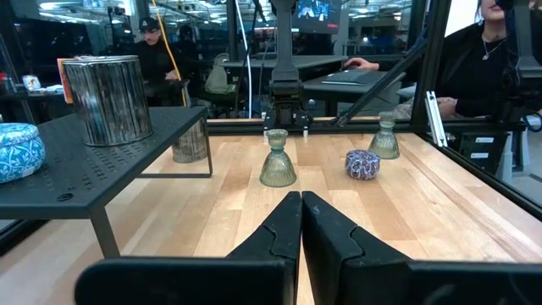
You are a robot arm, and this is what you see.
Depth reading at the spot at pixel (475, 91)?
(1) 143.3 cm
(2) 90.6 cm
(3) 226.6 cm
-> (2)
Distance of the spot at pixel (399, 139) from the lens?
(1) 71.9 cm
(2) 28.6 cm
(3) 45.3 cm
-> (1)
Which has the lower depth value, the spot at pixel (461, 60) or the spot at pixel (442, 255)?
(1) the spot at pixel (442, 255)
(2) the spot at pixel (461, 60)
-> (1)
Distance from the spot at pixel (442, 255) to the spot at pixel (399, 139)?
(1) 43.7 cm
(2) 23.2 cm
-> (1)
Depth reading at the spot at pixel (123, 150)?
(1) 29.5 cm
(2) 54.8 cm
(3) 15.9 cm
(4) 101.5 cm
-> (1)
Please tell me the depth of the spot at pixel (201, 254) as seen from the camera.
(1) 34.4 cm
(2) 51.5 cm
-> (1)
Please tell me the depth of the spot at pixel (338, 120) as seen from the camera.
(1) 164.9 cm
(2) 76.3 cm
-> (2)
